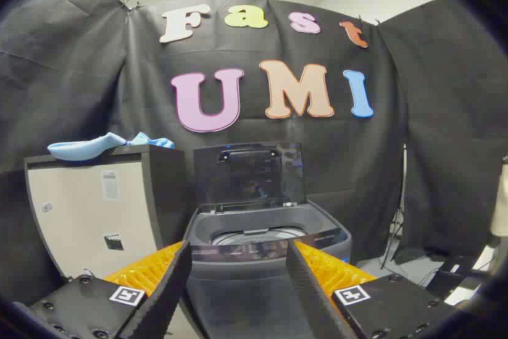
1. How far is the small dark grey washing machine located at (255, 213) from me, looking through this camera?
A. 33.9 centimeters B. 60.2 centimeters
B
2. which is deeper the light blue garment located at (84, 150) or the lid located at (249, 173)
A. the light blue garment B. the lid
B
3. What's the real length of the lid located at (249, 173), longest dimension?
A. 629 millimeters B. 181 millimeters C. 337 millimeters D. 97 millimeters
C
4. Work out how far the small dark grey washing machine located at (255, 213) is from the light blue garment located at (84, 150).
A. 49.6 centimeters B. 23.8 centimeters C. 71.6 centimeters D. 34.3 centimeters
A
